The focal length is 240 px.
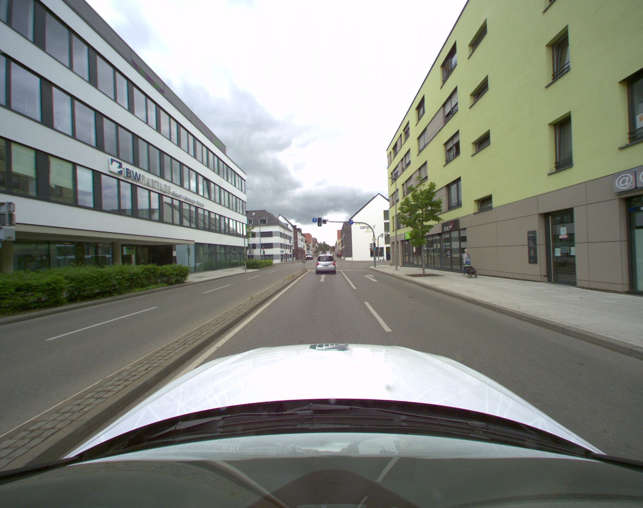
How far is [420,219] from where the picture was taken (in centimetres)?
1513

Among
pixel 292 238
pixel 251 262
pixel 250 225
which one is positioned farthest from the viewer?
pixel 292 238

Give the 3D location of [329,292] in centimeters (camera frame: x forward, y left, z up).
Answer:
(968, -14, -157)

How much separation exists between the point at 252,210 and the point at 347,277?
2060 inches

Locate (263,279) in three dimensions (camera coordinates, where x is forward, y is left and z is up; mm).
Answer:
(15822, 4082, -1756)

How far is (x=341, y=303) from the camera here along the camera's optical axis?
7.43m

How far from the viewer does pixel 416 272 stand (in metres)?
17.2

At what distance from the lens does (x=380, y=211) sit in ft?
191

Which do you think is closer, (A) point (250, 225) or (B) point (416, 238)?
(B) point (416, 238)

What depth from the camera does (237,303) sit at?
24.8ft

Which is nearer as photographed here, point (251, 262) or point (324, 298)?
point (324, 298)

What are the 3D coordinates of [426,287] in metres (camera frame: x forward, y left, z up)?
(10.65, -4.43, -1.52)

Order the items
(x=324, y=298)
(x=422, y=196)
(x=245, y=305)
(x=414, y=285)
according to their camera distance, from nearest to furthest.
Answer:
(x=245, y=305), (x=324, y=298), (x=414, y=285), (x=422, y=196)

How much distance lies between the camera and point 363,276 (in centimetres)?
1631

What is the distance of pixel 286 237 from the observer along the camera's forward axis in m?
68.0

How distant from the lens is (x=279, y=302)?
7.65 meters

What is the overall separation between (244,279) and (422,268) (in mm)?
14748

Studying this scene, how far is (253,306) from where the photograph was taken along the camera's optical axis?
6712 millimetres

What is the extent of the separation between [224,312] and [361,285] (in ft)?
23.4

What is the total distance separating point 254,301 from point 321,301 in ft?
6.74

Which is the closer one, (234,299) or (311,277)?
(234,299)

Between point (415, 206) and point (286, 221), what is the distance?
2526 inches

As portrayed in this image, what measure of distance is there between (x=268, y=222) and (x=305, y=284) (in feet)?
158
